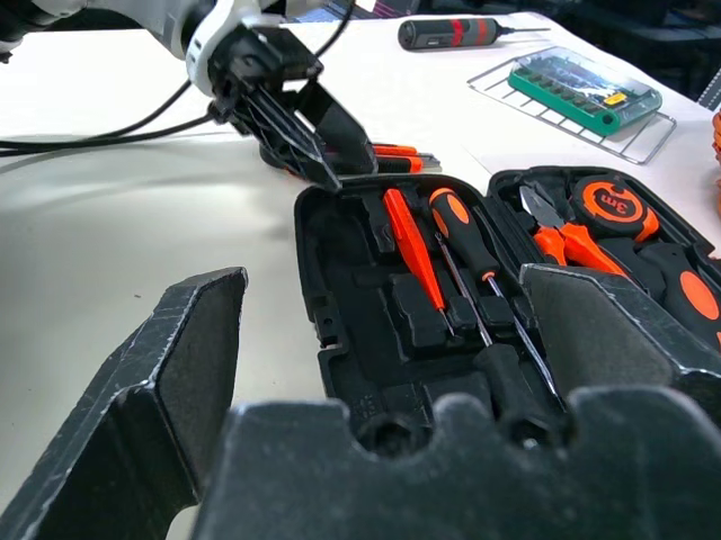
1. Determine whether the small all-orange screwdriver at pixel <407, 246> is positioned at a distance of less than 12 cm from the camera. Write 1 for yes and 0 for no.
0
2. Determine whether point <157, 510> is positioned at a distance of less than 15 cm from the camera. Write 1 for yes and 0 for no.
1
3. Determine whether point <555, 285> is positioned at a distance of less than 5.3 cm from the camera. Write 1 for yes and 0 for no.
0
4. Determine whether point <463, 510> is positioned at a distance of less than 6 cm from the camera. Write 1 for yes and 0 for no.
1
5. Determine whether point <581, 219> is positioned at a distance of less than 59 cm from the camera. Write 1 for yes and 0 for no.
1
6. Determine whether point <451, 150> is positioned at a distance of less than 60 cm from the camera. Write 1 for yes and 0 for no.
1
